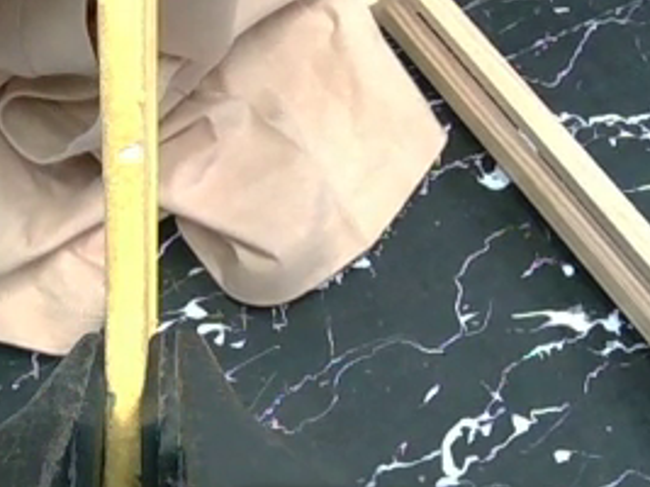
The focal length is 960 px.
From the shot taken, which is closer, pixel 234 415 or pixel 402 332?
pixel 234 415

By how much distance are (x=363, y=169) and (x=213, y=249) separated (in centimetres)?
8.6

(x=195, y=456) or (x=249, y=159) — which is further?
(x=249, y=159)

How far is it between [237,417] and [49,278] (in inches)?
11.75

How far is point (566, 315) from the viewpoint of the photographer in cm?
45.5

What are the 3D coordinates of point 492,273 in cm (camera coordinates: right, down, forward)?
(7.6, 1.4, 45.9)

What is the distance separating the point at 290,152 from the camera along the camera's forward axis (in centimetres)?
43.3

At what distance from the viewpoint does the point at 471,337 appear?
44.1 cm

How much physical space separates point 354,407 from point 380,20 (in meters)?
0.21

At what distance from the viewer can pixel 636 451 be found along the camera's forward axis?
1.408ft

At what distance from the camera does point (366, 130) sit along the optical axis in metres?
0.46

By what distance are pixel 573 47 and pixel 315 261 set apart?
0.700 feet

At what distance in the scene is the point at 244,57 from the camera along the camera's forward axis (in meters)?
0.46

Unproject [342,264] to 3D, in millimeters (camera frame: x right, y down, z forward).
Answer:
(7, 9, 433)

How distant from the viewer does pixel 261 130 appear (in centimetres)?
43.3

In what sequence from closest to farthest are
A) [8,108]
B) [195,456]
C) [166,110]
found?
[195,456]
[8,108]
[166,110]

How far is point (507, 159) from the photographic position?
1.564 ft
